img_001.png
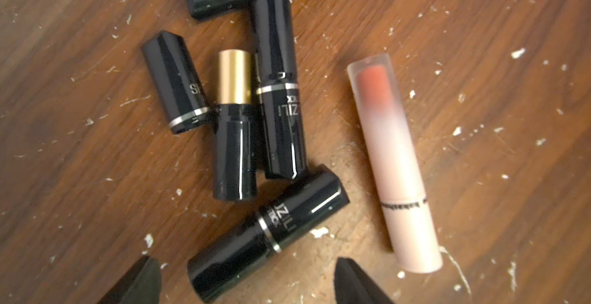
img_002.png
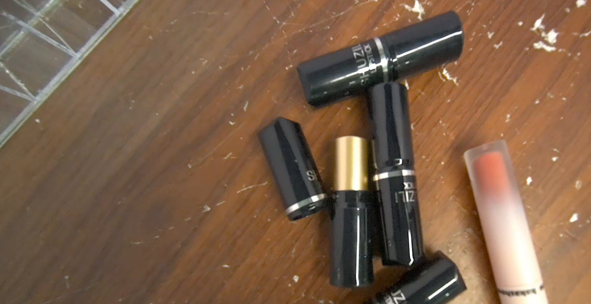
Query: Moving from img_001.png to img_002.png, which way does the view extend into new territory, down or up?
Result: Up
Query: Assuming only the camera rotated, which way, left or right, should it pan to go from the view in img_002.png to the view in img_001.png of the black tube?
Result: Right
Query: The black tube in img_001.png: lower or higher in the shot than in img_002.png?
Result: Higher
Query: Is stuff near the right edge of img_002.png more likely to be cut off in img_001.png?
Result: No
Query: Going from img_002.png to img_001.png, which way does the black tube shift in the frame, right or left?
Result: Left
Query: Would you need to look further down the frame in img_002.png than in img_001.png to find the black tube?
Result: Yes
